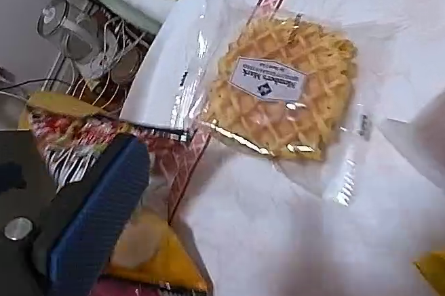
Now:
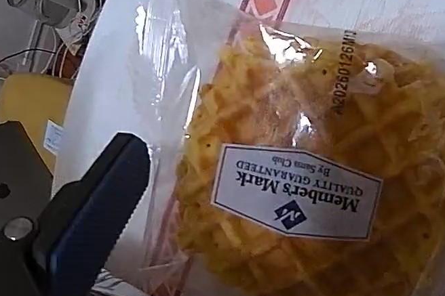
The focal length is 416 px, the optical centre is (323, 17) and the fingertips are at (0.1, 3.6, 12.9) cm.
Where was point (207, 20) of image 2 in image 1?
[236, 16]
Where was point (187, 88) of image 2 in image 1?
[221, 44]
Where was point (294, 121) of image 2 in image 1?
[271, 49]
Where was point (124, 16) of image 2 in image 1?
[184, 20]
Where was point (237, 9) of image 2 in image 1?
[252, 11]
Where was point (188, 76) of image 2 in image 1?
[222, 43]
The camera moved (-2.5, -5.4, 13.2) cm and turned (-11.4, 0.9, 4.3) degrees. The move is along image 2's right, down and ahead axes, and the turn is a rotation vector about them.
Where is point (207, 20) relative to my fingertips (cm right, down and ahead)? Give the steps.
Same point in image 1: (236, 16)
Lens distortion: small
With the camera's turn undone = (236, 16) rotated by (11.4, -0.9, -4.3) degrees = (224, -61)
Parallax in y = -61 - 20 = -81 px
Pixels from centre = -61 - 17 = -78 px
Depth = (focal length * move down - pixels from centre * move ahead) / parallax = (416 * (-5.4) - (-78) * 13.2) / (-81) = (-2246.4 - (-1029.6)) / (-81) = -1216.8 / (-81) = 15.0 cm
Right of the camera = (x - centre x) * depth / focal length = (207 - 323) * 15.0 / 416 = -4.2 cm
Down from the camera = (y - centre y) * depth / focal length = (20 - 17) * 15.0 / 416 = 0.1 cm
From the fingertips = (right, down, depth) - fingertips = (-4.2, 0.1, 15.0) - (0.1, 3.6, 12.9) = (-4.3, -3.5, 2.1) cm
Between the fingers? no
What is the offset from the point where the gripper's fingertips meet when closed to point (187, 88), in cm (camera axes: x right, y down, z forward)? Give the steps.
Same point in image 1: (221, 44)
Lens distortion: small
With the camera's turn undone = (221, 44) rotated by (11.4, -0.9, -4.3) degrees = (213, -31)
Parallax in y = -31 - 88 = -119 px
Pixels from centre = -31 - 17 = -48 px
Depth = (focal length * move down - pixels from centre * move ahead) / parallax = (416 * (-5.4) - (-48) * 13.2) / (-119) = (-2246.4 - (-633.6)) / (-119) = -1612.8 / (-119) = 13.6 cm
Right of the camera ≈ -4.6 cm
Down from the camera ≈ 2.4 cm
From the fingertips = (right, down, depth) - fingertips = (-4.6, 2.4, 13.6) - (0.1, 3.6, 12.9) = (-4.7, -1.2, 0.7) cm
Between the fingers? maybe
